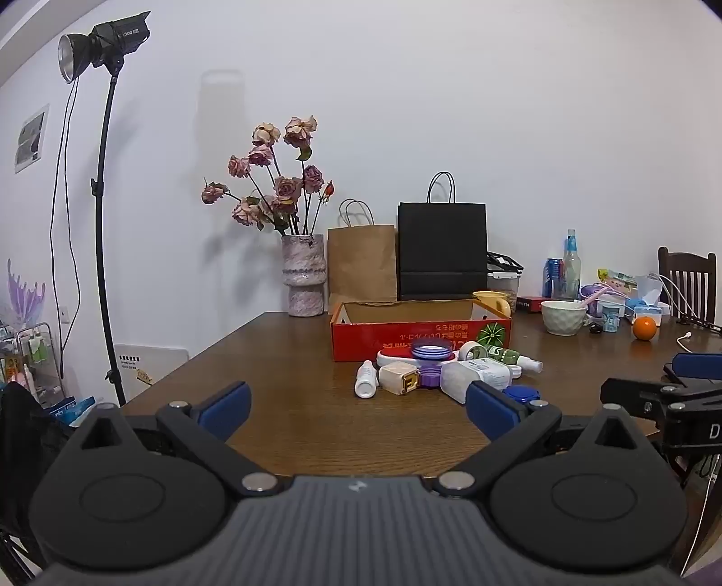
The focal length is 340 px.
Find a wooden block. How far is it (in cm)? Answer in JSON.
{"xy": [400, 377], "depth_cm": 45.1}
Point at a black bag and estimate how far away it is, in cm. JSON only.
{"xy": [442, 250], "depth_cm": 93.3}
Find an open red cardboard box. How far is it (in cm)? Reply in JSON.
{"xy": [422, 331], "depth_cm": 58.6}
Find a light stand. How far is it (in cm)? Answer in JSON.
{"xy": [99, 217], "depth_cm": 75.3}
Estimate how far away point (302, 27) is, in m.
0.936
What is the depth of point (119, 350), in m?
1.186
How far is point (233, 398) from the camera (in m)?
0.119
